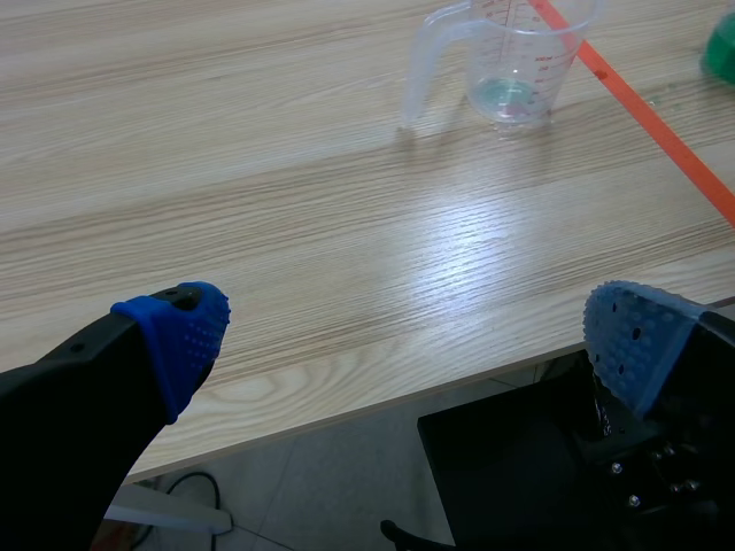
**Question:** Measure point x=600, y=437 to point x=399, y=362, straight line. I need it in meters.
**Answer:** Around 0.291 meters, point to point.

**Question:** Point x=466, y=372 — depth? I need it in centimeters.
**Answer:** Looks like 26.2 centimeters.

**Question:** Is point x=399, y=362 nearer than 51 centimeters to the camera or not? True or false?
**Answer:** True

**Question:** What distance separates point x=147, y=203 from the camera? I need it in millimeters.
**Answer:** It's 339 millimeters away.

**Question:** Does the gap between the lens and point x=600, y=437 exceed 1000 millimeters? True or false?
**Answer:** False

